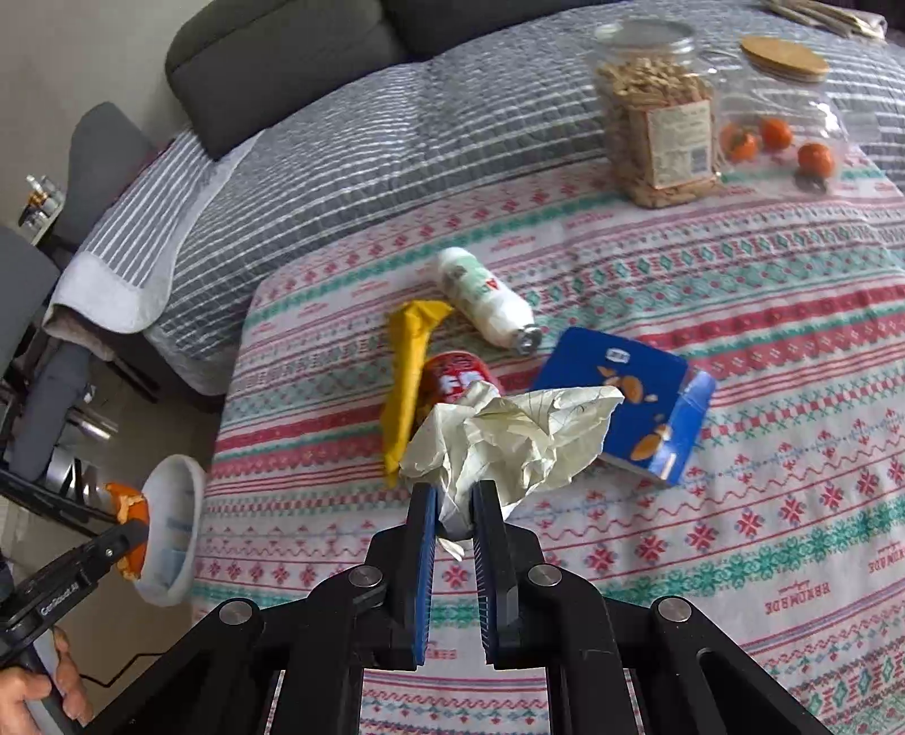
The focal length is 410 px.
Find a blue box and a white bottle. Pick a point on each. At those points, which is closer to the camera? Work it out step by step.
Blue box: at (645, 407), depth ~ 21.1 cm
White bottle: at (487, 300), depth ~ 27.9 cm
Depths: 21.1 < 27.9
Closer: blue box
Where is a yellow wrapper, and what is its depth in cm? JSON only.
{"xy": [408, 385], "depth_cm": 24.5}
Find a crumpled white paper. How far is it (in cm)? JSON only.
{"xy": [509, 436], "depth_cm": 13.3}
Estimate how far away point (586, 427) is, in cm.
14.0
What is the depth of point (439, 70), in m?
0.586
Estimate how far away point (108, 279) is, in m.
0.533
